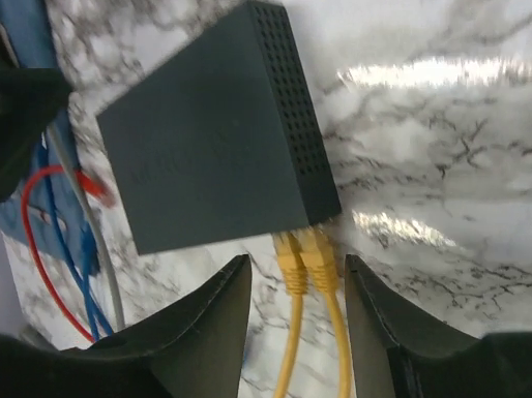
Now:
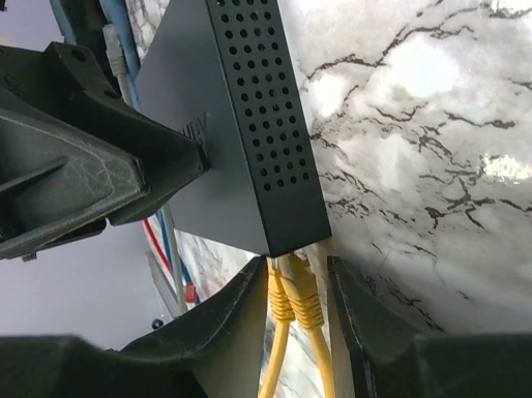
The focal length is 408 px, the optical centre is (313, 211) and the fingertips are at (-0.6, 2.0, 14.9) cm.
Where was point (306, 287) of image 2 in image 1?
[327, 255]
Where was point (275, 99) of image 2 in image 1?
[300, 107]
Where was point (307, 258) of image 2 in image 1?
[323, 233]
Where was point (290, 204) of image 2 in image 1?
[316, 185]
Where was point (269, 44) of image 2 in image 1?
[293, 68]
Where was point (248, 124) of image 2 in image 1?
[287, 123]
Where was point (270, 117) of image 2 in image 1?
[299, 120]
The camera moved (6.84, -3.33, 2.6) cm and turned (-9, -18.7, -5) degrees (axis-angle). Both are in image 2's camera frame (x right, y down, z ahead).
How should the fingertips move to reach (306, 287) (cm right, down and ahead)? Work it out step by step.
Match in image 1: (327, 255)
Lens distortion: small
Corrected for the turn = (327, 255) rotated by (9, 18.7, 5) degrees = (465, 198)
Disparity in x = 465 − 306 = 159 px
Pixels from centre = 465 − 313 = 152 px
Depth = (focal length × move right − pixels from centre × move ahead) ÷ disparity = (408 × 6.84 − 152 × 2.6) ÷ 159 = (2790.72 − 395.2) ÷ 159 = 2395.52 ÷ 159 = 15.1 cm
Right of the camera = (x − centre x) × depth ÷ focal length = (306 − 313) × 15.1 ÷ 408 = -0.3 cm
Down from the camera = (y − centre y) × depth ÷ focal length = (287 − 211) × 15.1 ÷ 408 = 2.8 cm
From the fingertips = (right, down, depth) − fingertips = (-0.3, 2.8, 15.1) − (-0.6, 2.0, 14.9) = (0.3, 0.8, 0.2) cm
Between the fingers? yes
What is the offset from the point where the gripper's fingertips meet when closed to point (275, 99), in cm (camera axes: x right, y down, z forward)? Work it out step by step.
Match in image 1: (300, 107)
Lens distortion: small
Corrected for the turn = (300, 107) rotated by (9, 18.7, 5) degrees = (454, 33)
Disparity in x = 454 − 275 = 179 px
Pixels from centre = 454 − 313 = 141 px
Depth = (focal length × move right − pixels from centre × move ahead) ÷ disparity = (408 × 6.84 − 141 × 2.6) ÷ 179 = (2790.72 − 366.6) ÷ 179 = 2424.12 ÷ 179 = 13.5 cm
Right of the camera = (x − centre x) × depth ÷ focal length = (275 − 313) × 13.5 ÷ 408 = -1.3 cm
Down from the camera = (y − centre y) × depth ÷ focal length = (99 − 211) × 13.5 ÷ 408 = -3.7 cm
From the fingertips = (right, down, depth) − fingertips = (-1.3, -3.7, 13.5) − (-0.6, 2.0, 14.9) = (-0.7, -5.7, -1.4) cm
Between the fingers? no
